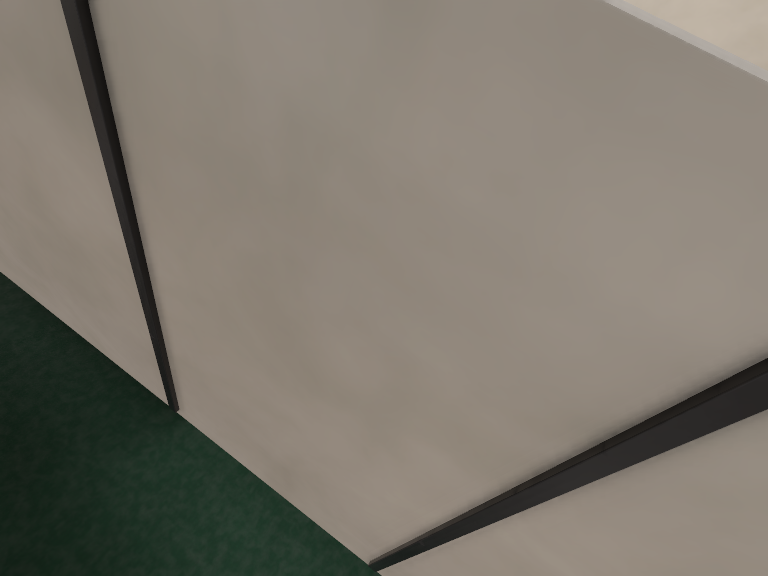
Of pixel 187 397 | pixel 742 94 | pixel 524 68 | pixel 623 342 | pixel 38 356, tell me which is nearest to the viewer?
pixel 742 94

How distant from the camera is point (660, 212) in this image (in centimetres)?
30.5

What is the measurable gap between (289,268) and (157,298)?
1.584 ft

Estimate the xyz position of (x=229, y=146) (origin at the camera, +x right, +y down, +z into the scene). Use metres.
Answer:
(-0.188, -0.172, 0.502)

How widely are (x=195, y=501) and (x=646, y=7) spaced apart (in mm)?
3818

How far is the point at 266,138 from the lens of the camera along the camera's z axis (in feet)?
1.521

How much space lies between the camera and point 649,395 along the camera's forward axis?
402mm

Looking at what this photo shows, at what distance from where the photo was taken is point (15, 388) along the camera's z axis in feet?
6.865

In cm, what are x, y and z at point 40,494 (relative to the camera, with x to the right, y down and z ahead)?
(-154.7, 93.0, 186.1)

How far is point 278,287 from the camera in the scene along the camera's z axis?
0.629 meters

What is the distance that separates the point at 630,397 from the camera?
415 millimetres

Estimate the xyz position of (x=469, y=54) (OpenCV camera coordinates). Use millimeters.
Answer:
(64, -175, 309)

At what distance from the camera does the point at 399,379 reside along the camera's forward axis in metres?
0.606

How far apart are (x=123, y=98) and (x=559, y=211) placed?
57.1 cm

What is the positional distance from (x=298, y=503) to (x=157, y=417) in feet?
4.278

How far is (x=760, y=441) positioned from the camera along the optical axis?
0.370 m

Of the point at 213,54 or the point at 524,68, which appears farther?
the point at 213,54

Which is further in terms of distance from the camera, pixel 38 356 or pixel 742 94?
pixel 38 356

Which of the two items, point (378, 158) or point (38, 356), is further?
point (38, 356)

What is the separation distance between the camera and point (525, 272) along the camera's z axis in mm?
393

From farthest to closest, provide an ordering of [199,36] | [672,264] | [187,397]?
[187,397], [199,36], [672,264]

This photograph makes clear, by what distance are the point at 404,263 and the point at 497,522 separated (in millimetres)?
518

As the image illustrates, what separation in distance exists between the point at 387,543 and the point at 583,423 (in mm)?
815
